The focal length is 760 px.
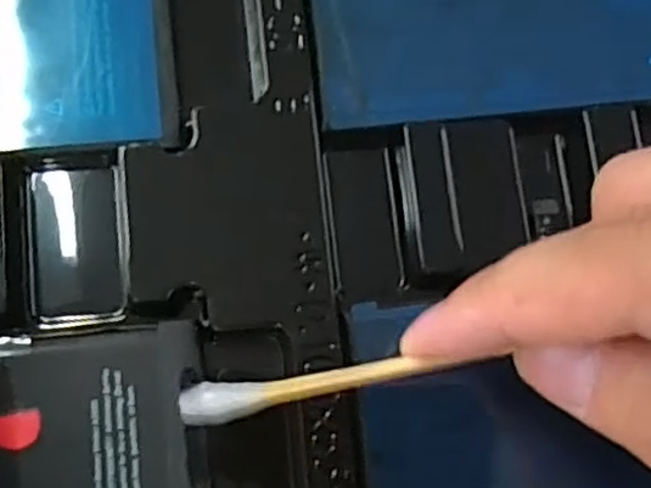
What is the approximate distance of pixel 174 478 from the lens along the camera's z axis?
0.461 feet

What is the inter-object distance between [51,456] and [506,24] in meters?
0.127

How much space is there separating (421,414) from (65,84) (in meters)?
0.098

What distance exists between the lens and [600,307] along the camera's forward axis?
10.7cm

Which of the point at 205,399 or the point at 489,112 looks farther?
the point at 489,112

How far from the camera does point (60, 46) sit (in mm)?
158

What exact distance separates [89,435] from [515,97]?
0.359 feet

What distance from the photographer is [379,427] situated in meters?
0.147

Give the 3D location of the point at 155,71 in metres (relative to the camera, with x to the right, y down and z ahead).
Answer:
(-0.035, -0.035, 0.159)

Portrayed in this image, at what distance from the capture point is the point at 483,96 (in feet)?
0.530

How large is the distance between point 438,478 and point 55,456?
7.3 cm

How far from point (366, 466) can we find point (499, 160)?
0.224 feet

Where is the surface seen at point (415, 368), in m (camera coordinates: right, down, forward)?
(0.016, 0.023, 0.136)

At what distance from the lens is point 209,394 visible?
14.1cm

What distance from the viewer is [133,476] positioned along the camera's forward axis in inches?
5.51

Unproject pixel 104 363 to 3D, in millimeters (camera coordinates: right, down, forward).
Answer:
(-43, 23, 144)

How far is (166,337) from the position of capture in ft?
0.480

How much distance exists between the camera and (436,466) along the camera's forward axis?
0.145 m

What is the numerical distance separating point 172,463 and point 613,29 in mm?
129
